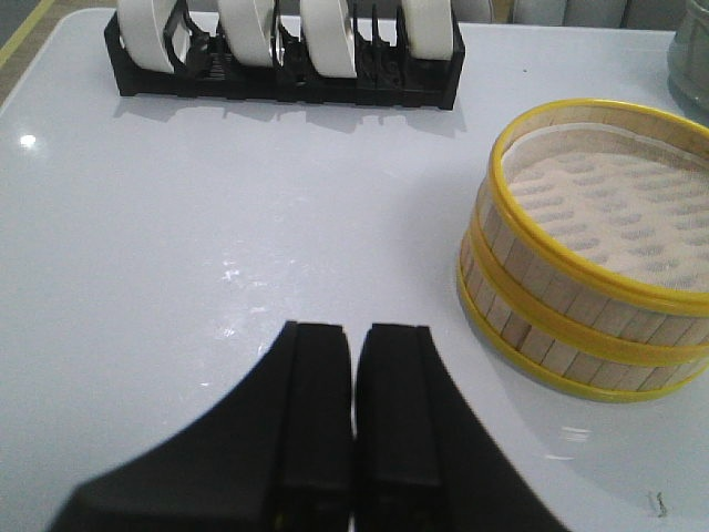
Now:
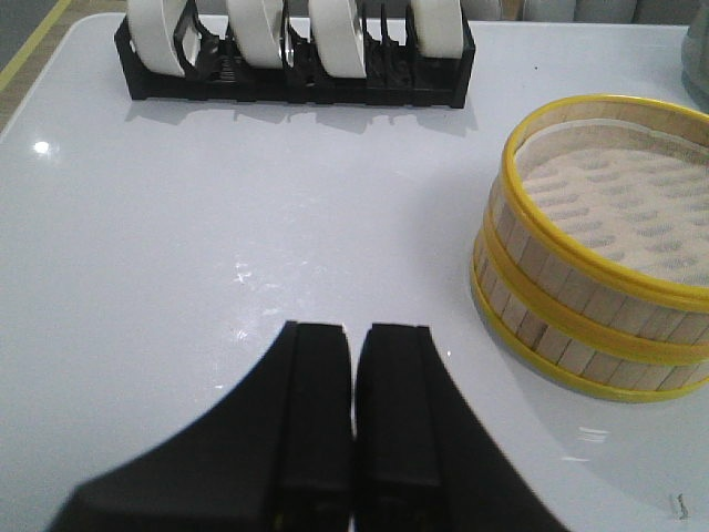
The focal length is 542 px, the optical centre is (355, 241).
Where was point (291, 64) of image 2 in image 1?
[282, 63]
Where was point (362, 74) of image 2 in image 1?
[353, 74]
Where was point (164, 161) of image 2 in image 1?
[152, 158]
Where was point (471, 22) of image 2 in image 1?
[461, 24]
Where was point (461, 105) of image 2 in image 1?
[450, 107]
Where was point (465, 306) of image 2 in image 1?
[452, 306]
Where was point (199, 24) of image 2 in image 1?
[190, 21]
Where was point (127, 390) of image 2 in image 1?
[113, 387]
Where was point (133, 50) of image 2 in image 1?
[122, 46]
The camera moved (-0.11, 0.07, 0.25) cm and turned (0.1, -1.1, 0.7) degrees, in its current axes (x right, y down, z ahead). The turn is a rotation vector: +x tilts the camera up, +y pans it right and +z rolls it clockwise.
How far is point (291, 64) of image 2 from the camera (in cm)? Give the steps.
In image 1: (282, 63)
Lens distortion: small
With the camera's turn undone = (282, 63) rotated by (-0.1, 1.1, -0.7) degrees = (290, 65)
Shift in x = 290 - 291 = -1 px, too small to triangulate
Depth by eye: about 64.8 cm
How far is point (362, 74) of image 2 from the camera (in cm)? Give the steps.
In image 1: (353, 74)
Lens distortion: small
With the camera's turn undone = (353, 74) rotated by (-0.1, 1.1, -0.7) degrees = (361, 75)
Shift in x = 361 - 362 = -1 px, too small to triangulate
Depth by eye: about 63.6 cm
